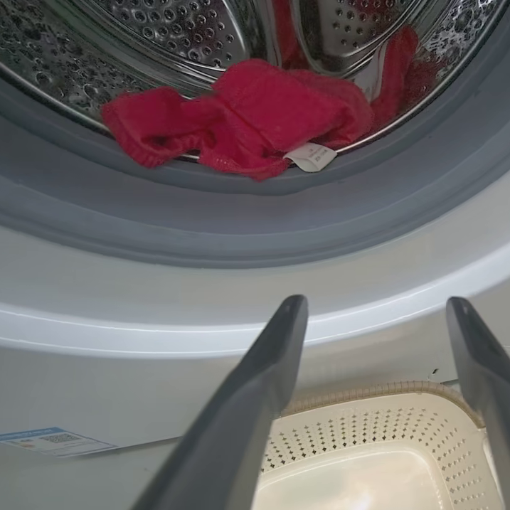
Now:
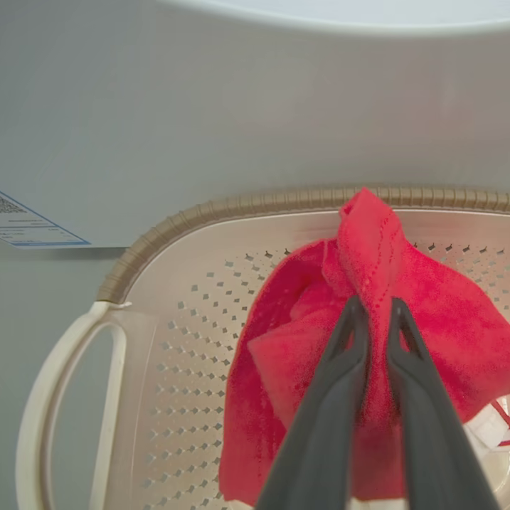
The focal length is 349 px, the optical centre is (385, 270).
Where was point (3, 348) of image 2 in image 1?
out of view
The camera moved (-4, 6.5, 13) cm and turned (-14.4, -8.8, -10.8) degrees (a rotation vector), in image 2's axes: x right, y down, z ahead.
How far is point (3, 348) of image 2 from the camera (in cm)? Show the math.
In image 1: out of view, so can't triangulate
Estimated depth ≈ 22.3 cm
